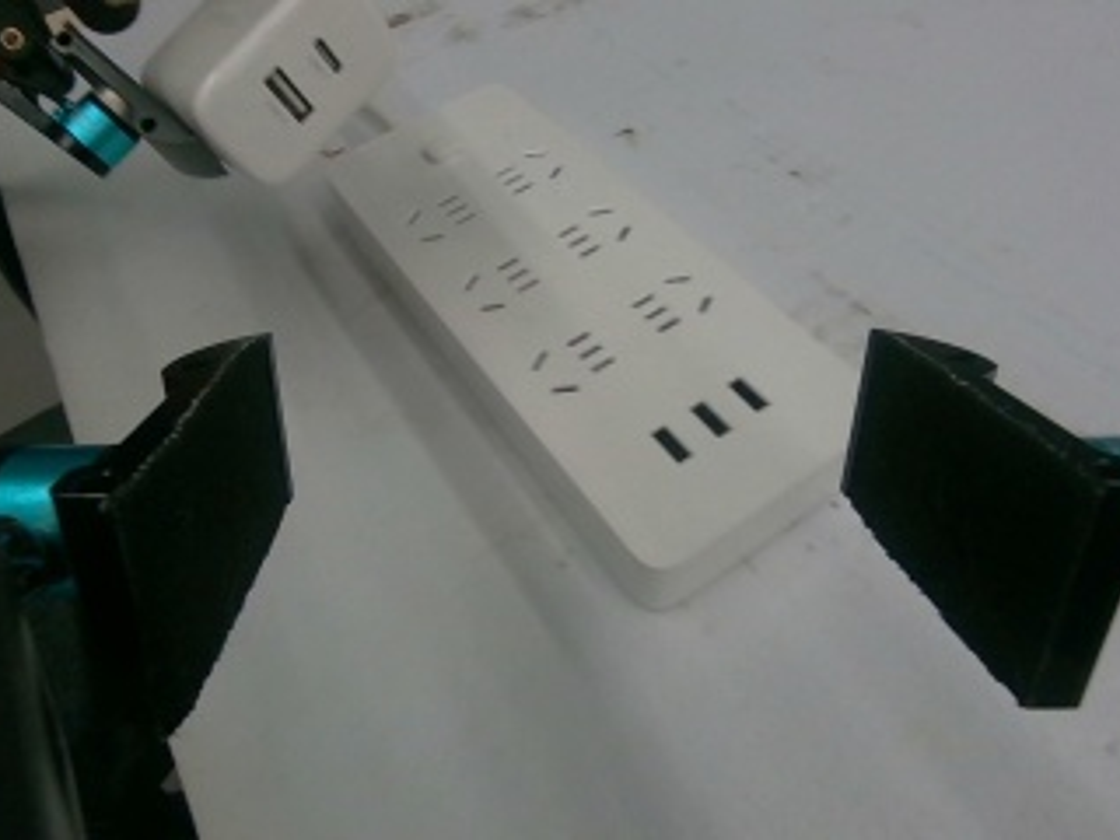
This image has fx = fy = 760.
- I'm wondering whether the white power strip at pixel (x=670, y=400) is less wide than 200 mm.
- yes
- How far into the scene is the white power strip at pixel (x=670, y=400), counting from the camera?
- 0.219 m
